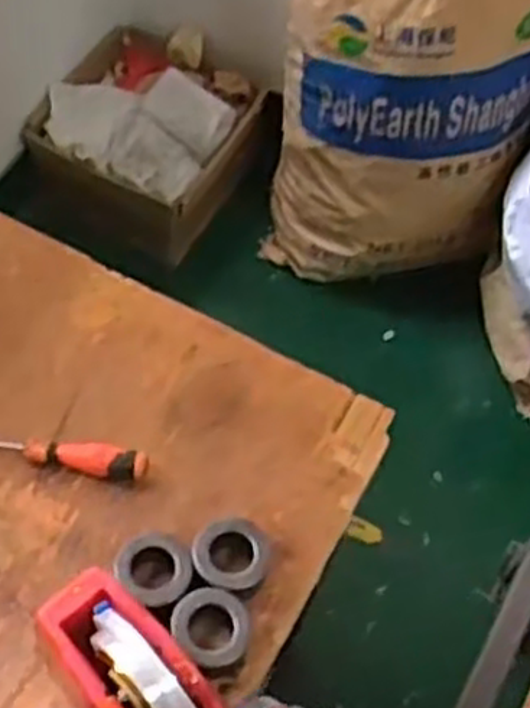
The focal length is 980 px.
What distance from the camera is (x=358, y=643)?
55.95 inches

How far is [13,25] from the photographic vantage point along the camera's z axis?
155.5cm

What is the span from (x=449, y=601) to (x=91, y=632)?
2.859 ft

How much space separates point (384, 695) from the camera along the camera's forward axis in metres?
1.39

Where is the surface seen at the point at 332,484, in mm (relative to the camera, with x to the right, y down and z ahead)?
(58, 113, 850)

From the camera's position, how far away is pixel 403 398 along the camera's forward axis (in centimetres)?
162.6

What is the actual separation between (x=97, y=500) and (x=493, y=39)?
2.870 ft

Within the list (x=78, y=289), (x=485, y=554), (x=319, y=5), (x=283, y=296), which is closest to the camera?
(x=78, y=289)

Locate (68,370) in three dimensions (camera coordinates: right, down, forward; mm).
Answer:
(-177, 15, 876)

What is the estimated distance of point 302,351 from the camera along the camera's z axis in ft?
5.46

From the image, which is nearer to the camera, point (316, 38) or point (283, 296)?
point (316, 38)

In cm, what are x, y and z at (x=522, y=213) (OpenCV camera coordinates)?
(36.4, -19.9, 145.0)

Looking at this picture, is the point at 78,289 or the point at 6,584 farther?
the point at 78,289

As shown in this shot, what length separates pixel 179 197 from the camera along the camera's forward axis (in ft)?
5.24

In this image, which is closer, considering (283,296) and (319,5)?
(319,5)

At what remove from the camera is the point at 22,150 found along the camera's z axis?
5.431 feet

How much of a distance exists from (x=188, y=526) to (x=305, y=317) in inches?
36.32

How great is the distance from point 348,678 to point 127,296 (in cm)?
75.6

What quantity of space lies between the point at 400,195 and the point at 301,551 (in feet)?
2.75

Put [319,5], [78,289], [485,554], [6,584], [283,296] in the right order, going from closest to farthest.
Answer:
[6,584]
[78,289]
[319,5]
[485,554]
[283,296]

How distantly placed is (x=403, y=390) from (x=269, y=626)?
0.90m

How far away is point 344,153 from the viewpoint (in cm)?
149.1

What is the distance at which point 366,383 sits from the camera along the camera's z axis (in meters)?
1.63
